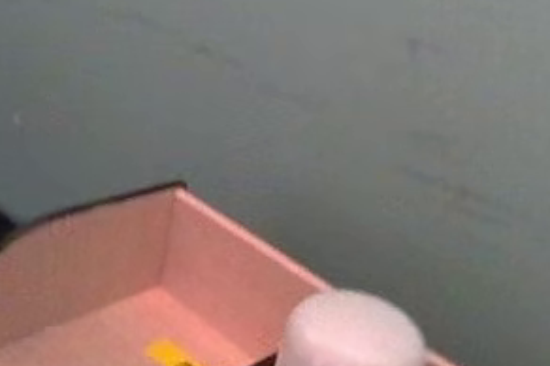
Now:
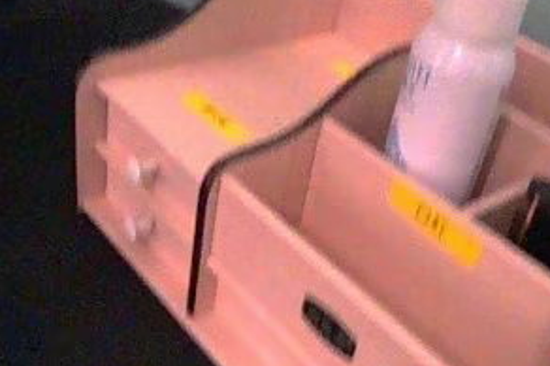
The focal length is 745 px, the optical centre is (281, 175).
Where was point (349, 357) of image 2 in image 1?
out of view
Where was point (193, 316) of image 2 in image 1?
out of view
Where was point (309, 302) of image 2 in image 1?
out of view
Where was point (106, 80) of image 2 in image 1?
out of view
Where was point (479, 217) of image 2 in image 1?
out of view
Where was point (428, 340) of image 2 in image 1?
out of view
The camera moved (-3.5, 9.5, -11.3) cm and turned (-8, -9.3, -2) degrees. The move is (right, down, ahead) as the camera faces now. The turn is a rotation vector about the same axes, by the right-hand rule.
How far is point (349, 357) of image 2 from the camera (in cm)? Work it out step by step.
In image 1: out of view, so can't triangulate
Depth by eye ~ 28.2 cm
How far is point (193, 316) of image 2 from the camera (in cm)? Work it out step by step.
In image 1: out of view, so can't triangulate
Depth by eye ~ 36.6 cm
